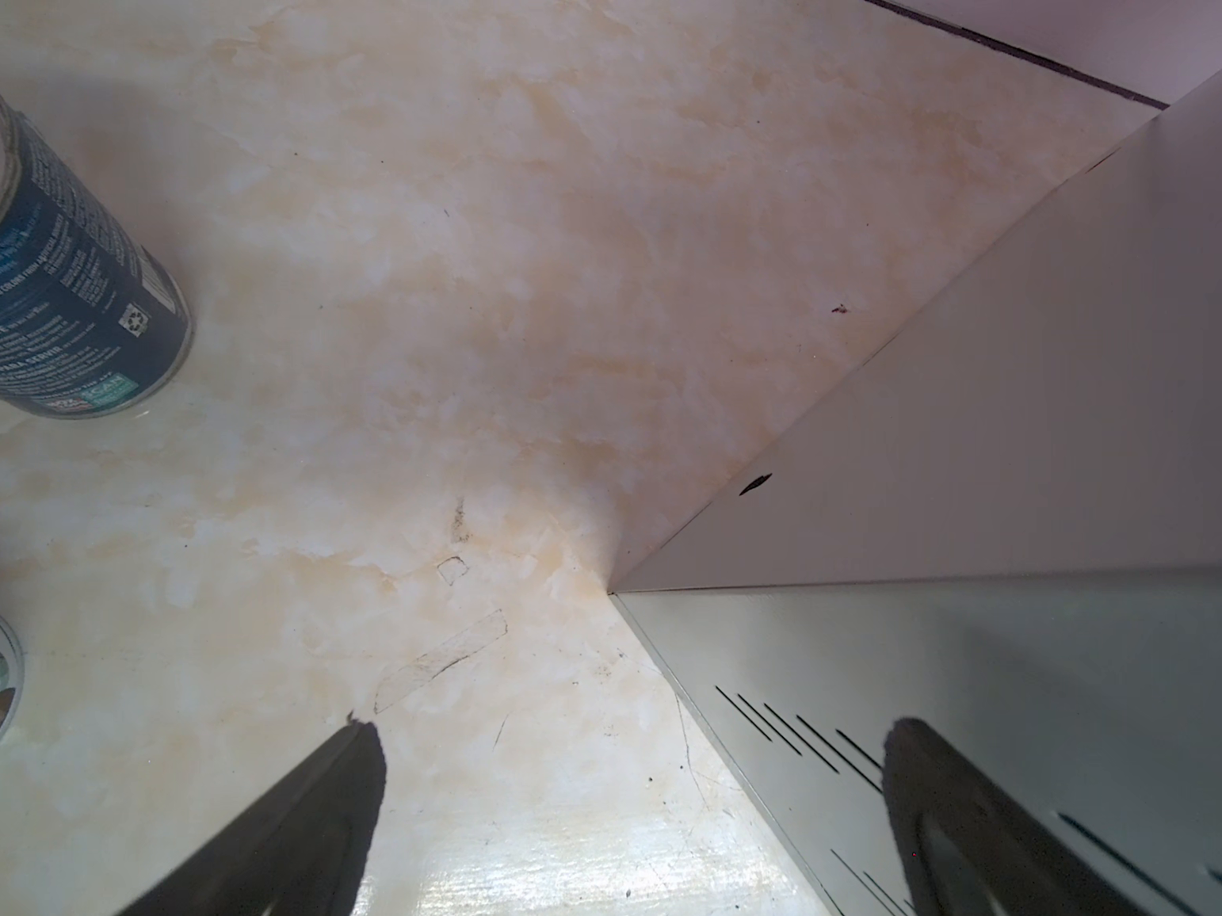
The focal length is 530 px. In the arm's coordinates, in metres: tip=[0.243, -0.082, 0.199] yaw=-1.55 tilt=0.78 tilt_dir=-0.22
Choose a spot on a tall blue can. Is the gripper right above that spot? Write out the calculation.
Tall blue can: at (15, 247)
Going straight down, the gripper lands at: (536, 669)
Error right in the image ~ -0.177 m
Error up in the image ~ 0.130 m
Image right, in the arm's axes = (cos(yaw), sin(yaw)) = (cos(-1.55), sin(-1.55)) = (0.021, -1.000)
Image up, in the arm's axes = (-sin(yaw), cos(yaw)) = (1.000, 0.021)
Move = error right * image right + error up * image up = -0.177 * (0.021, -1.000) + 0.130 * (1.000, 0.021) = (0.126, 0.180) m
Target = tip + move = (0.243, -0.082) + (0.126, 0.180) = (0.369, 0.098) m
Distance to move = sqrt(0.126**2 + 0.180**2) = 0.220 m
Lined up (within 0.02 m)? 0.220 >= 0.02, so no
